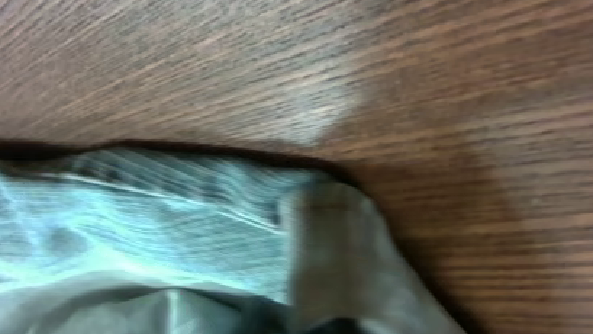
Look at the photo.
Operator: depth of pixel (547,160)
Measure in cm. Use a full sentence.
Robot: Along the camera's viewing axis, pixel (547,160) is 8.6 cm out.
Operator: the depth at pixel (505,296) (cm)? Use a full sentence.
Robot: From the viewpoint of this photo, pixel (505,296) is 12.0 cm away.
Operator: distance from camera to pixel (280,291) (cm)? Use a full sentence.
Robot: Pixel (280,291) lies at roughly 14.1 cm from the camera.
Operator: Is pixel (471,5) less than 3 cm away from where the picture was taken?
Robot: no
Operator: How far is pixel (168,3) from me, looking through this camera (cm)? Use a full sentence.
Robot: Measured from the camera, pixel (168,3) is 9.4 cm away.
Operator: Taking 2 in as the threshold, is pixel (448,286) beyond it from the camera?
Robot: yes
